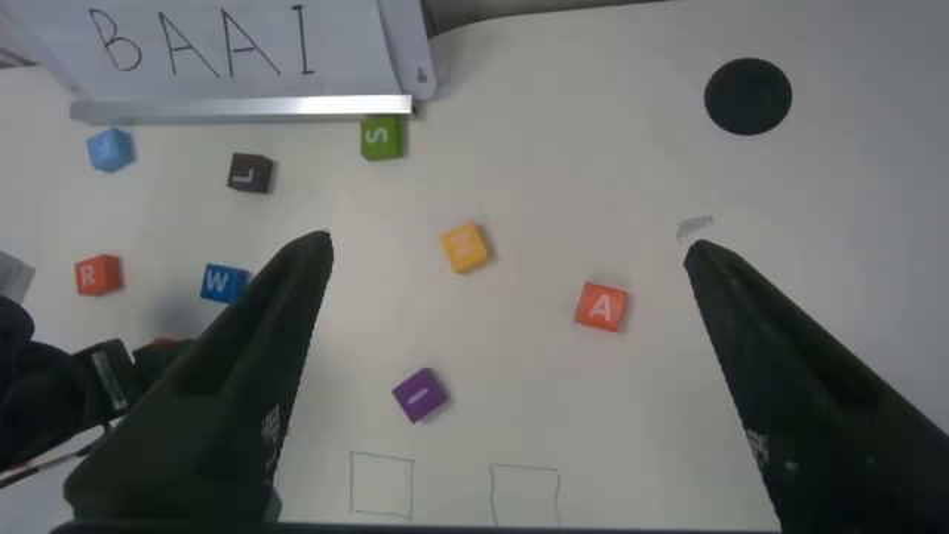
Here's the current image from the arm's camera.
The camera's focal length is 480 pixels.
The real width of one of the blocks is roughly 3.3 centimetres.
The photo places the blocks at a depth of 33.9 centimetres.
